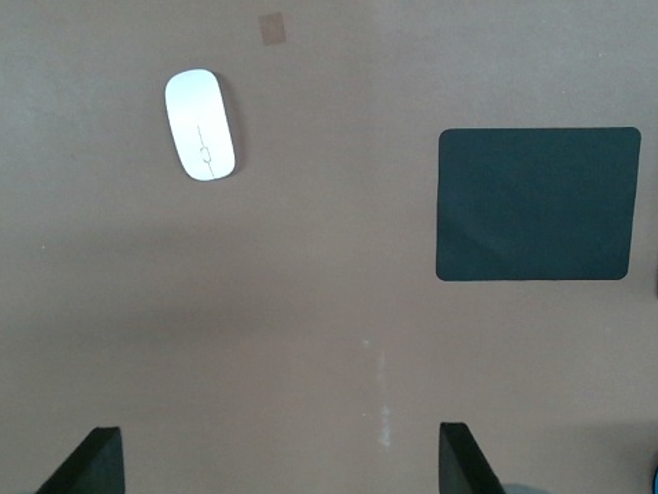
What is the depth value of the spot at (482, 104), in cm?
The spot at (482, 104) sits 54.5 cm from the camera.
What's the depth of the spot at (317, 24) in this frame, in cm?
The distance between the lens and the spot at (317, 24) is 53.1 cm.
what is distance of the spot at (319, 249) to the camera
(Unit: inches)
The distance between the lens and the spot at (319, 249) is 22.9 in.
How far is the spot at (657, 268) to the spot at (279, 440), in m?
The spot at (657, 268) and the spot at (279, 440) are 0.464 m apart.
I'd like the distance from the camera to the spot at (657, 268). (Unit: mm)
Seen from the camera, the spot at (657, 268) lies at a depth of 579 mm.
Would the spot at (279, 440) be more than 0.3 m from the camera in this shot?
yes
